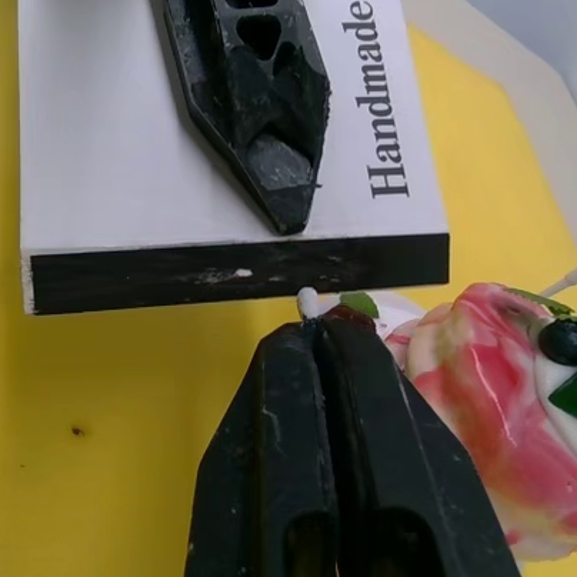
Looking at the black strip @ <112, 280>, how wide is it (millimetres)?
11
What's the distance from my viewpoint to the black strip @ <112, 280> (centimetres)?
10.1
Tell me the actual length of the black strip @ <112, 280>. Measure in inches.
3.3
